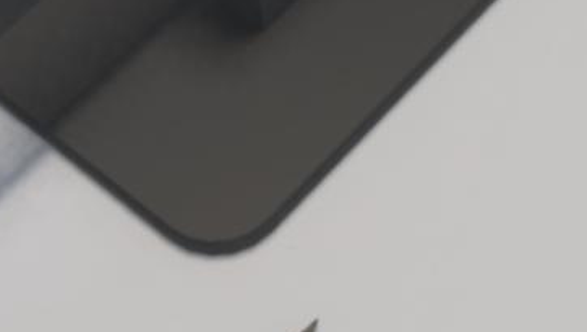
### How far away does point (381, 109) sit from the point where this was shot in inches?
24 in

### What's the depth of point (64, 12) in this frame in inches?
25 in

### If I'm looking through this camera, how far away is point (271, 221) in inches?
24 in

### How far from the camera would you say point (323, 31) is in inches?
25 in

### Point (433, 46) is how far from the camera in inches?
25 in

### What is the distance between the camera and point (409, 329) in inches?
23 in

